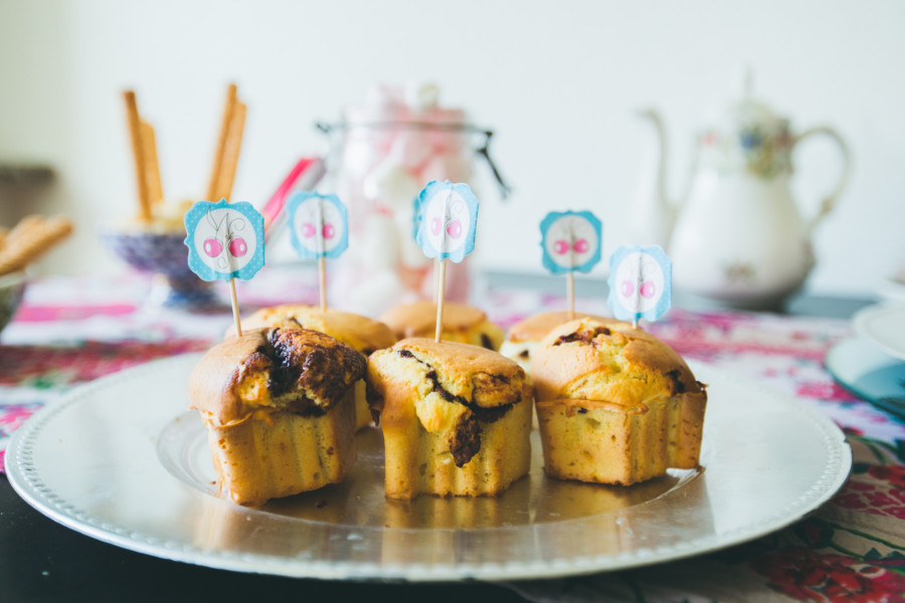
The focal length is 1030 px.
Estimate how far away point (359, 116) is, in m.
0.673
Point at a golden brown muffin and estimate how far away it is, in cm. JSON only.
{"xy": [278, 411], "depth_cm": 42.9}
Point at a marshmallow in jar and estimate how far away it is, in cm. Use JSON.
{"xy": [391, 189], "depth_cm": 65.6}
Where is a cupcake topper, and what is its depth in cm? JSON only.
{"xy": [445, 228], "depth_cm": 46.8}
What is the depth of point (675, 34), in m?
0.912
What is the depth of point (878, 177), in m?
0.860
